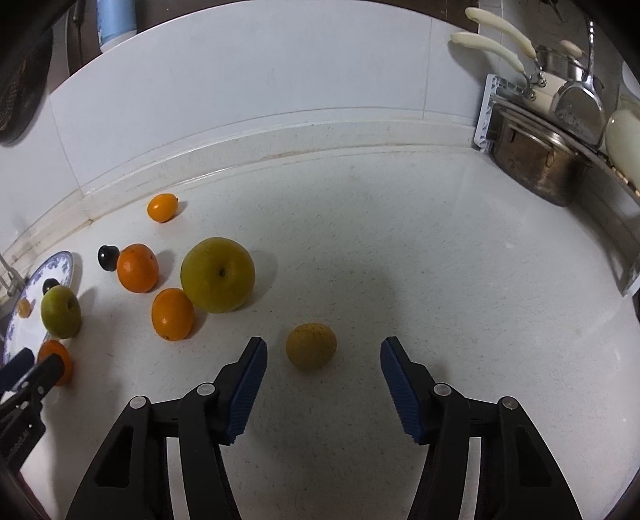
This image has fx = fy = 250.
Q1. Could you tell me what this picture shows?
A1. Black gripper jaws with blue pads reach over a white speckled countertop scattered with round fruits, with a plate on the left and a rack of pots and utensils on the right.

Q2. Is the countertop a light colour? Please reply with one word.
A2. Yes

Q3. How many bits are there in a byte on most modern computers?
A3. Eight bits

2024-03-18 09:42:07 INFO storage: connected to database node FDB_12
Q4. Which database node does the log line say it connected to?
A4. FDB_12

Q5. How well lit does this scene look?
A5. Fairly bright, with soft shadows

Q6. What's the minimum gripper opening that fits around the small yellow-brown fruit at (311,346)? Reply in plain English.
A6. 2.7 centimetres, roughly.

